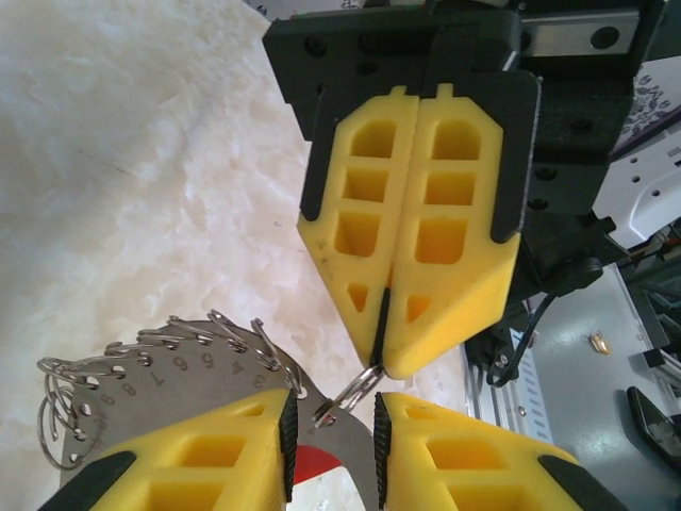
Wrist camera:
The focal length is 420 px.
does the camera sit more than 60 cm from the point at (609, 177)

no

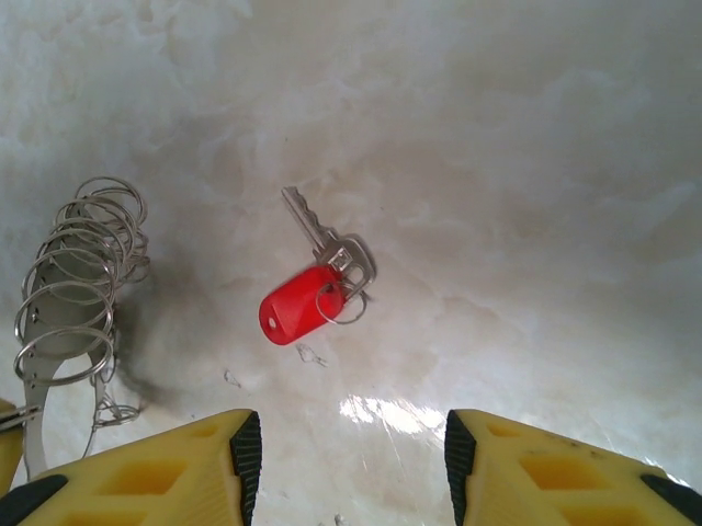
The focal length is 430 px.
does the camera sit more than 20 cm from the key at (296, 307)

no

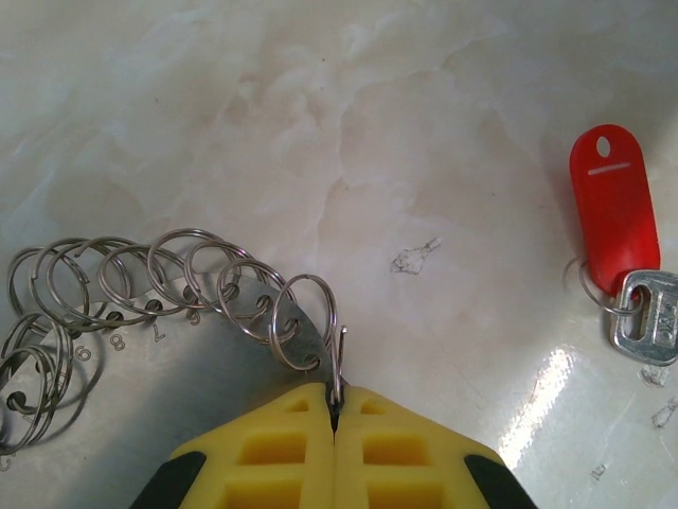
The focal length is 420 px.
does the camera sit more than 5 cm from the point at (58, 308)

yes

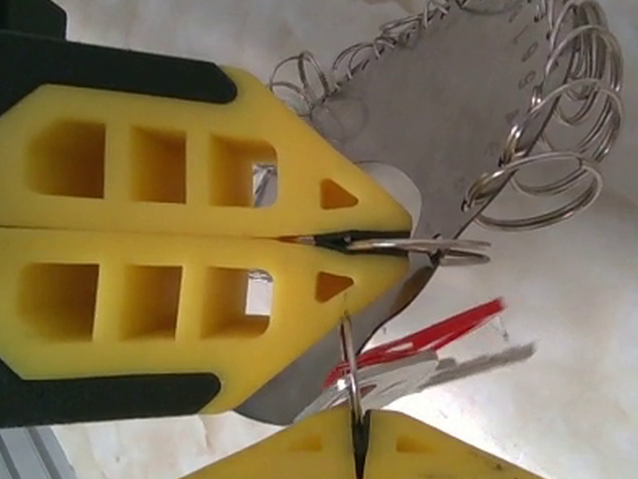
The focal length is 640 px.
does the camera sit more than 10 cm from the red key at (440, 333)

yes

